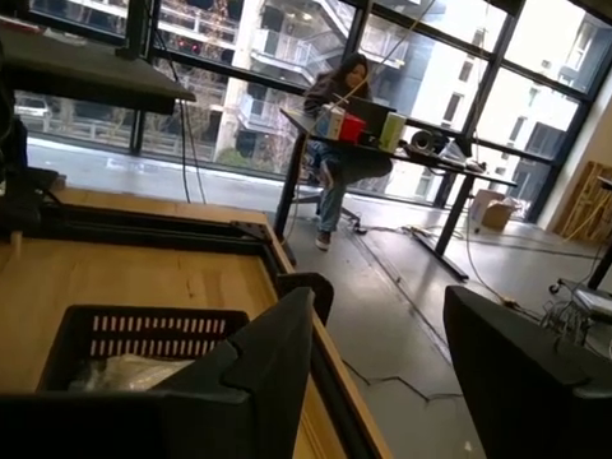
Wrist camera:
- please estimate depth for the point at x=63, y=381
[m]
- 0.32 m.
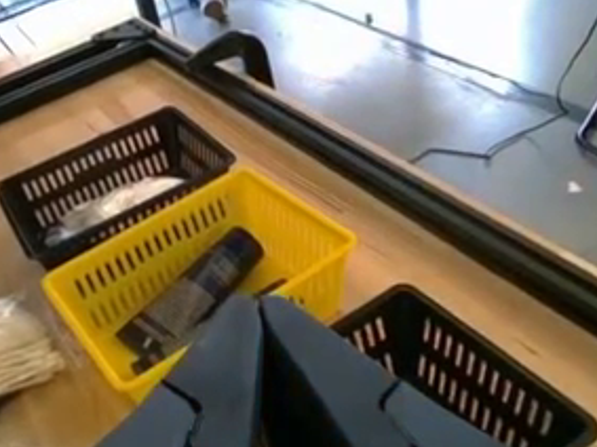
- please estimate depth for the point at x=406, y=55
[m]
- 2.49 m.
